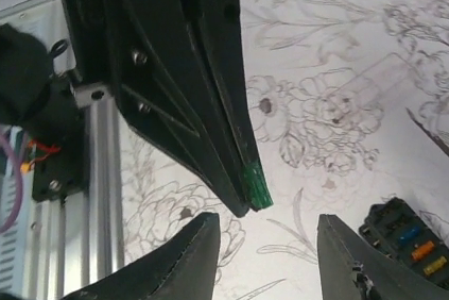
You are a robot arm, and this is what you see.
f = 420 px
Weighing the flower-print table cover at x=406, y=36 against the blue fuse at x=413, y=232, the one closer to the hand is the blue fuse.
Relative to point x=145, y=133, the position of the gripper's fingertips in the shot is lower.
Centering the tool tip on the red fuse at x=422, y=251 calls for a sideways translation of 5.0 inches to the right.
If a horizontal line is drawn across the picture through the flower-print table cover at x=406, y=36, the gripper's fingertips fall below it.
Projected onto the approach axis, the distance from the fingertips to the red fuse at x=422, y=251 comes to 3.3 inches.
